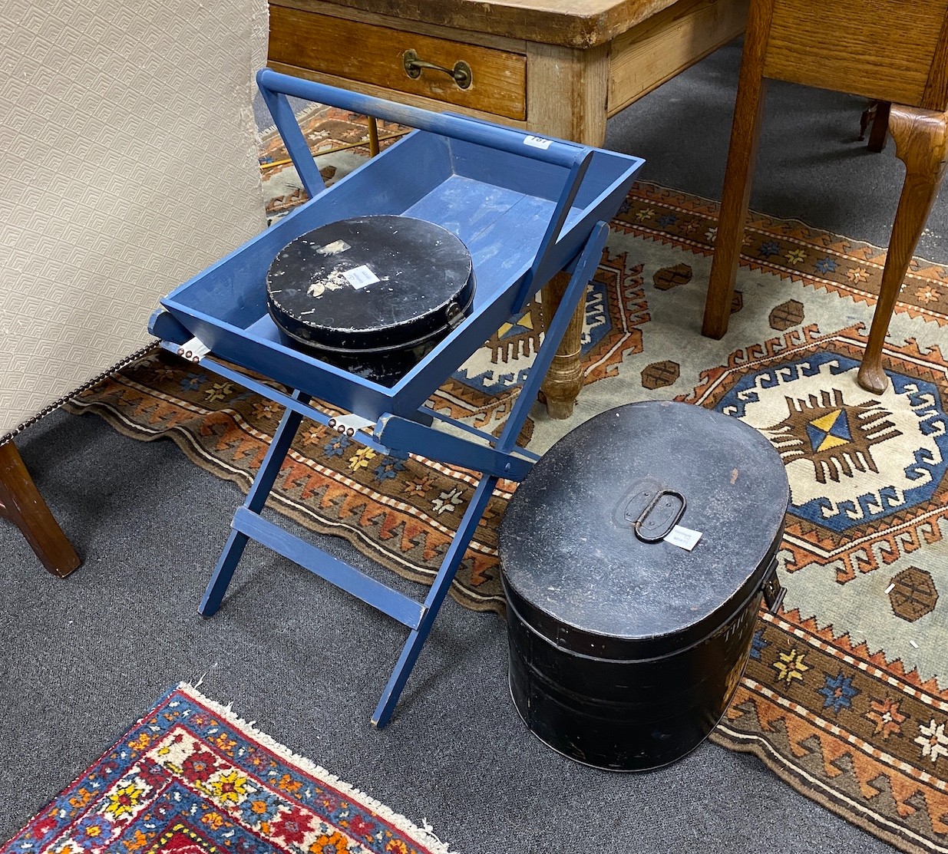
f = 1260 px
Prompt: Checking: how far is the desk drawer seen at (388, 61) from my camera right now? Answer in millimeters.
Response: 2179 millimeters

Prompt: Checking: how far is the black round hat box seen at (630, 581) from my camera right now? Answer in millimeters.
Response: 1734 millimeters

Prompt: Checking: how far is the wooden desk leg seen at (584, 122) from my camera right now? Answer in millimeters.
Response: 2004 millimeters

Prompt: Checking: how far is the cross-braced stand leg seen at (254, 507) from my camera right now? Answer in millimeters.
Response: 2149 millimeters

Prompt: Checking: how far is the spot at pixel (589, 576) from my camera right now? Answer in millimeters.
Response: 1749 millimeters

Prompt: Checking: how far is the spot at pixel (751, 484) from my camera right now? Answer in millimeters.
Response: 1827 millimeters

